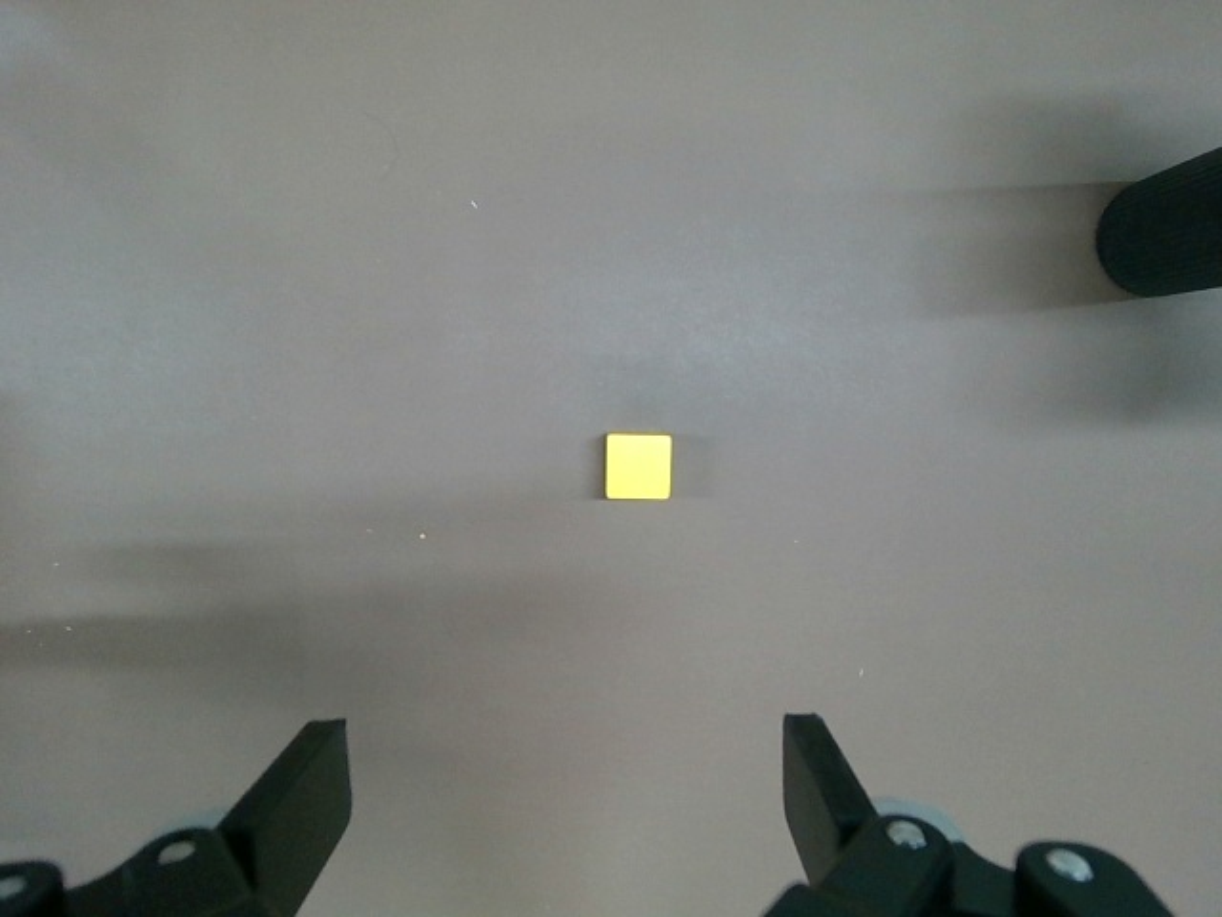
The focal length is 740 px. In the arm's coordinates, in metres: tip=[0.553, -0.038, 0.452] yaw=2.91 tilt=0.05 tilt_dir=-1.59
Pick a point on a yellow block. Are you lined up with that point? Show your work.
Yellow block: pixel (638, 457)
Where the gripper would land: (603, 495)
Gap right in the image ~ 0.029 m
Gap up in the image ~ 0.035 m
Image right, in the arm's axes = (cos(yaw), sin(yaw)) = (cos(2.91), sin(2.91)) = (-0.973, 0.230)
Image up, in the arm's axes = (-sin(yaw), cos(yaw)) = (-0.230, -0.973)
Move = gap right * image right + gap up * image up = 0.029 * (-0.973, 0.230) + 0.035 * (-0.230, -0.973) = (-0.036, -0.027) m
Target = tip + move = (0.553, -0.038) + (-0.036, -0.027) = (0.517, -0.065) m
Distance to move = sqrt((-0.036)**2 + (-0.027)**2) = 0.045 m
Lined up (within 0.02 m)? 0.045 >= 0.02, so no
